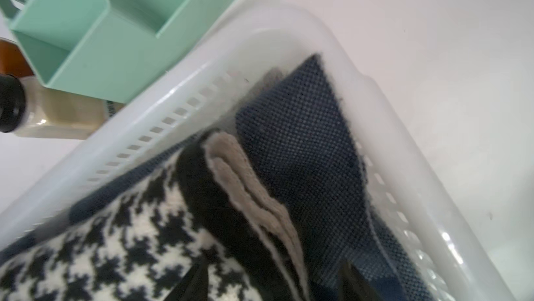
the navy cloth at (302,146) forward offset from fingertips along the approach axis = 0.036 m
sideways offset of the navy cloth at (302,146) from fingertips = 0.015 m right
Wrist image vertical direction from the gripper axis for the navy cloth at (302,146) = up
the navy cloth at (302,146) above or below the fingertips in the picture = above
